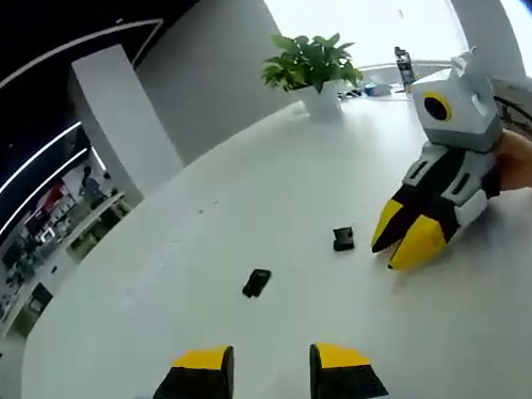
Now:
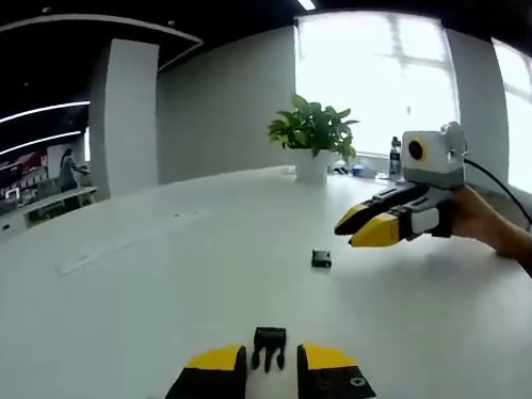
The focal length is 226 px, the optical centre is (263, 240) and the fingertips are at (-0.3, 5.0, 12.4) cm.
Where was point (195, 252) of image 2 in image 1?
[221, 256]
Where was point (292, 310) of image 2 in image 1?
[317, 310]
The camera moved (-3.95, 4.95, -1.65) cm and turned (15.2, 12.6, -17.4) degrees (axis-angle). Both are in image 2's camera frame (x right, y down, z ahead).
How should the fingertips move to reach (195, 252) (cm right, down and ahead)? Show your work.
In image 1: (221, 256)
Lens distortion: small
With the camera's turn undone = (221, 256) rotated by (-15.2, -12.6, 17.4) degrees = (150, 298)
Parallax in y = 298 - 252 = 46 px
Pixels from centre = 298 - 240 = 58 px
Depth = (focal length × move down - pixels from centre × move ahead) / parallax = (226 × 4.95 - 58 × (-1.65)) / 46 = (1118.7 - (-95.7)) / 46 = 1214.4 / 46 = 26.4 cm
Right of the camera ≈ -8.3 cm
Down from the camera ≈ 1.4 cm
From the fingertips = (right, down, depth) - fingertips = (-8.3, 1.4, 26.4) - (-0.3, 5.0, 12.4) = (-8.0, -3.6, 14.0) cm
Between the fingers? no
